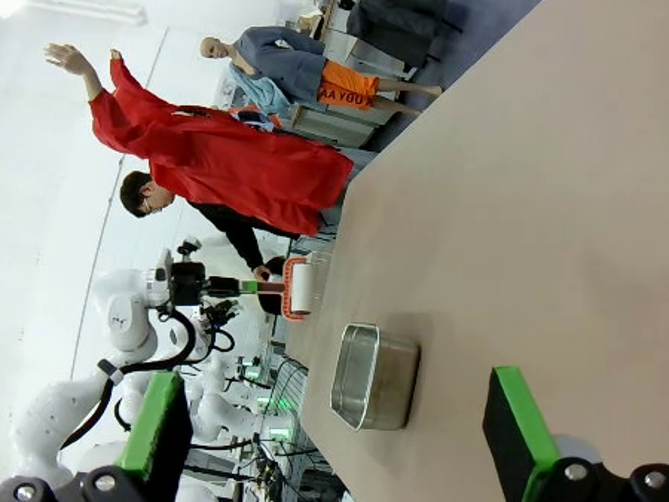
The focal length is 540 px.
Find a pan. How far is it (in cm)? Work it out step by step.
Location: (373, 379)
Endpoints: (365, 428), (384, 334)
Apparent size = sqrt((384 - 365)^2 + (428 - 334)^2) = 96 px
True size ≈ 11.0 cm
Distance from the camera = focal length * true size / apparent size = 540 * 11.0 / 96 = 61.9 cm
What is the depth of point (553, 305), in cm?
38.1
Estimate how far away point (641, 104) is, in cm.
32.3
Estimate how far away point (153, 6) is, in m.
4.11
